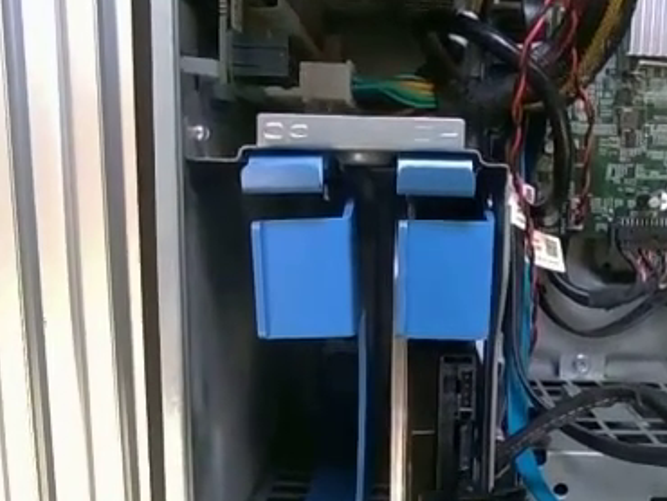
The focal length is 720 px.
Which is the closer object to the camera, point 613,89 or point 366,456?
point 366,456

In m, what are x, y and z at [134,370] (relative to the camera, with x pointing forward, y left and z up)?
(0.320, 0.086, -0.053)

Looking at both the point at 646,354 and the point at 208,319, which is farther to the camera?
the point at 646,354

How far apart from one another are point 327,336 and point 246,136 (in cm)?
5.3

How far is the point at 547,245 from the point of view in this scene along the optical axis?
0.242 meters

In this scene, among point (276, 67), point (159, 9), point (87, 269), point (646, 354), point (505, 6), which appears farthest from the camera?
point (87, 269)

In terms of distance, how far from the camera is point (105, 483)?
0.325 metres

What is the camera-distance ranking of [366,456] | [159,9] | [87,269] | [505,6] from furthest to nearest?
[87,269] > [505,6] > [366,456] > [159,9]

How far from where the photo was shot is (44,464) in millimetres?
327

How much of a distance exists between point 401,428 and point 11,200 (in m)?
0.226

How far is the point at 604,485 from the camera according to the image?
0.696 feet

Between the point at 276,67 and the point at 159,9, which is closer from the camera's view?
the point at 159,9

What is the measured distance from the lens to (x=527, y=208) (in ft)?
0.782

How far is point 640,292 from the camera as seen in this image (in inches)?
10.86

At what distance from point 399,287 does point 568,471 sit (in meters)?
0.101

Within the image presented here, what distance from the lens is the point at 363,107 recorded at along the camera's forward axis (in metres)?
0.222

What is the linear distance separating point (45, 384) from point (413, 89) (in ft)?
0.693

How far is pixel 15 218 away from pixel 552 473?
9.60 inches

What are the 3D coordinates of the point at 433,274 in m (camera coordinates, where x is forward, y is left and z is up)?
(0.154, -0.022, -0.005)

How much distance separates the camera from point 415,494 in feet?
0.545

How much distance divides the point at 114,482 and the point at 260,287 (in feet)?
0.684

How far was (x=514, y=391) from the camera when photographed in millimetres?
218

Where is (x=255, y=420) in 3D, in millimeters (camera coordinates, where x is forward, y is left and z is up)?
(232, 25, -55)
